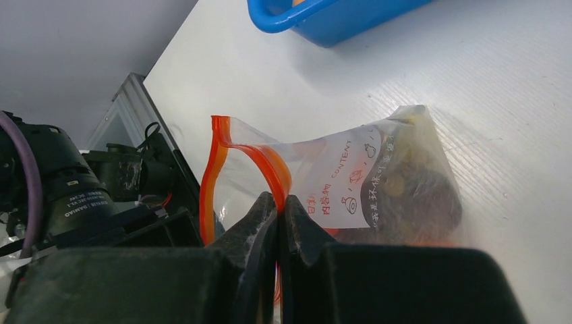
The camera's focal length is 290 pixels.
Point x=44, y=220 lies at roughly 0.20 meters from the camera.
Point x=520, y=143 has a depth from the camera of 0.29 meters.
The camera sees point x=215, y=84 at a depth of 0.52 meters.
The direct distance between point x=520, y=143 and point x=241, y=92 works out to 0.38 meters.
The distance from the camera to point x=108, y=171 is 0.43 meters.
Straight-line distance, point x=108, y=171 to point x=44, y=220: 0.25 meters.
